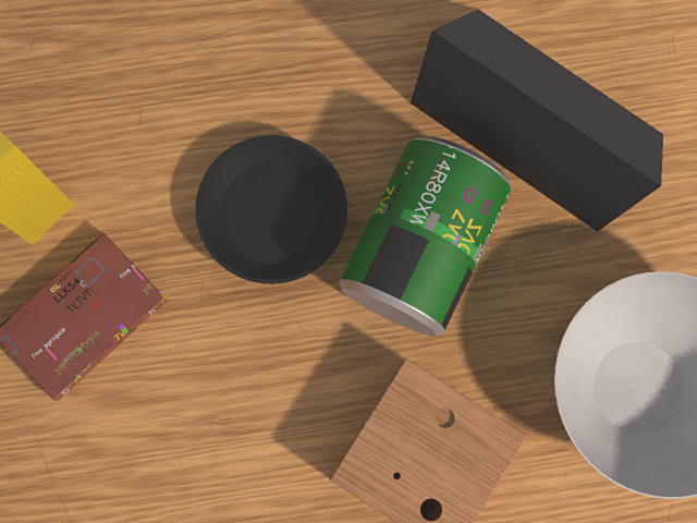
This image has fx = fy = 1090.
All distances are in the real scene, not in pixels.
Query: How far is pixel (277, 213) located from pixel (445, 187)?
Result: 13 centimetres
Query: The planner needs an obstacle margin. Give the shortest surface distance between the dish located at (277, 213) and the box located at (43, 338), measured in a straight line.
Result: 4 centimetres
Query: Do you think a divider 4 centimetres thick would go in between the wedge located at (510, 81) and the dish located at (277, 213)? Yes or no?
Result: Yes
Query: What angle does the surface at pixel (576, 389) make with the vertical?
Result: 42°
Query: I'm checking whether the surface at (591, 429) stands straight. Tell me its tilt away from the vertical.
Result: 42°
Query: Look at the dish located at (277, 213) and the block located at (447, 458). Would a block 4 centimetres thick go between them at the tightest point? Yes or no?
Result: Yes
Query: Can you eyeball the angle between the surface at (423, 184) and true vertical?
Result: 64°
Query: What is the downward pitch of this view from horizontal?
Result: 81°
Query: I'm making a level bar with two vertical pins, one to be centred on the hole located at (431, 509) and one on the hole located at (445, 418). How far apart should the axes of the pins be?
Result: 6 centimetres
